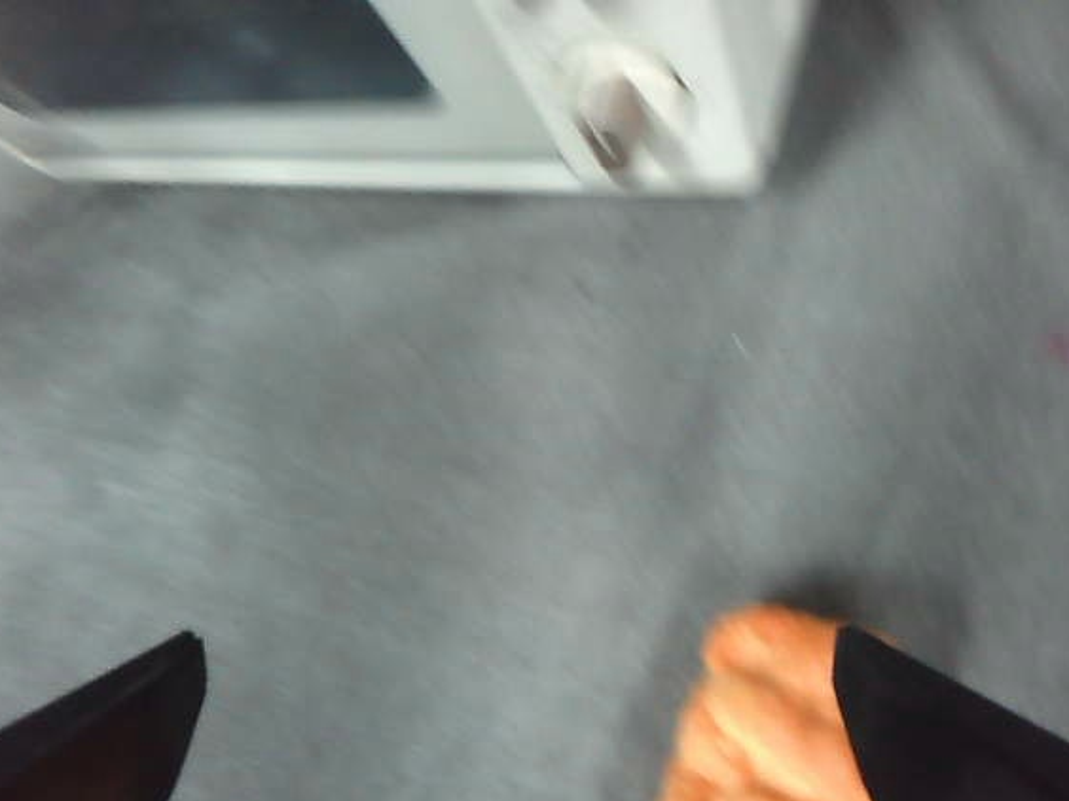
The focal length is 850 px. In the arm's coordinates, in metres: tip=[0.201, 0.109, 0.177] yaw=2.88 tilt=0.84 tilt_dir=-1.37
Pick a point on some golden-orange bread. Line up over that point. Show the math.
Golden-orange bread: at (764, 639)
Where the gripper would land: (721, 711)
Gap right in the picture ≈ 0.012 m
Gap up in the picture ≈ 0.019 m
Picture right, in the arm's axes = (cos(yaw), sin(yaw)) = (cos(2.88), sin(2.88)) = (-0.966, 0.259)
Picture up, in the arm's axes = (-sin(yaw), cos(yaw)) = (-0.259, -0.966)
Move = gap right × picture right + gap up × picture up = 0.012 × (-0.966, 0.259) + 0.019 × (-0.259, -0.966) = (-0.017, -0.015) m
Goal = tip + move = (0.201, 0.109) + (-0.017, -0.015) = (0.184, 0.094) m
Length of the move = √((-0.017)² + (-0.015)²) = 0.023 m
Lined up before moving (within 0.02 m)? 0.023 ≥ 0.02, so no
